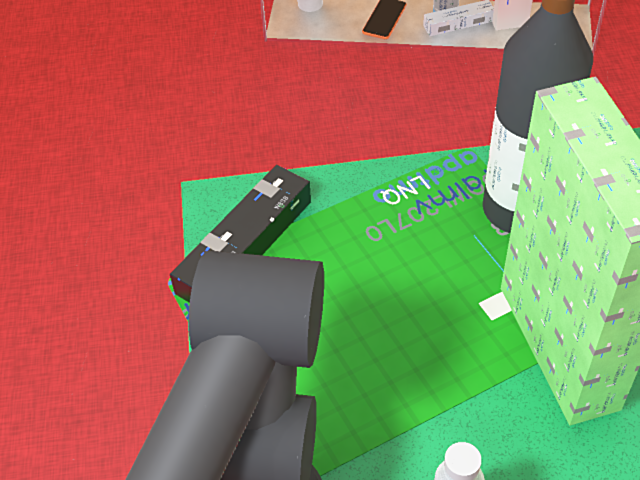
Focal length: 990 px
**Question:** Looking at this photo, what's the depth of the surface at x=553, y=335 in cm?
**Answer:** about 96.3 cm

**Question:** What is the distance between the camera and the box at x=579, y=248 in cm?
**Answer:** about 84.8 cm

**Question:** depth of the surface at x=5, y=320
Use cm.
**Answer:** about 209.7 cm

